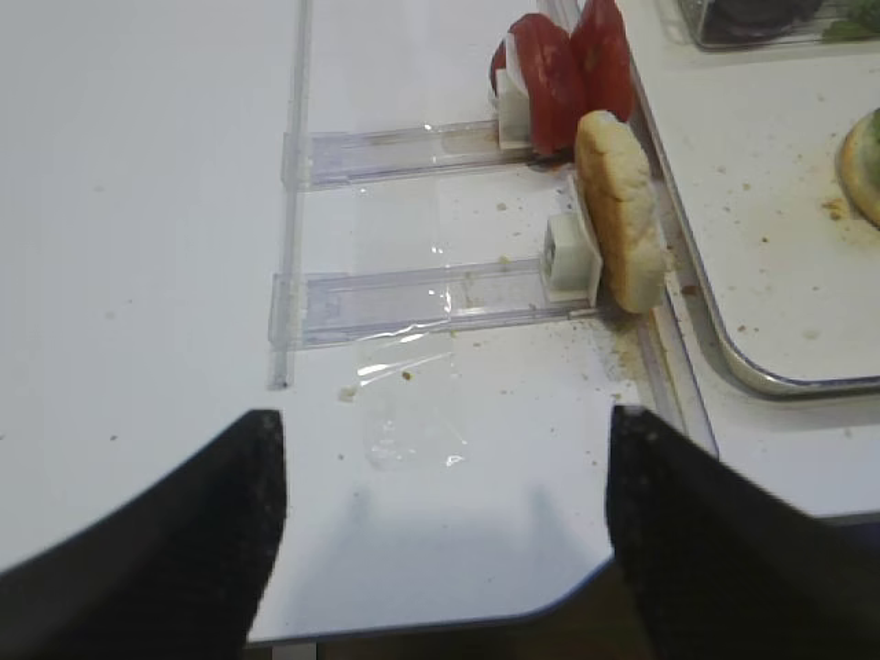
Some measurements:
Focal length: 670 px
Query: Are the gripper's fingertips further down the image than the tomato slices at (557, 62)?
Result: Yes.
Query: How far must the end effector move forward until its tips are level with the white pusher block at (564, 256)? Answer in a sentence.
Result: I'd say 6.9 inches.
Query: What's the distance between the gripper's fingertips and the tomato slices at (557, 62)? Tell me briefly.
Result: Looks like 10.3 inches.
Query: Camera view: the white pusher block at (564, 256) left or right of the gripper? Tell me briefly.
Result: Right, as far as I can tell.
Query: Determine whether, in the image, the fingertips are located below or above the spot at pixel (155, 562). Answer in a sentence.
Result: In the image, the fingertips are above the spot at pixel (155, 562).
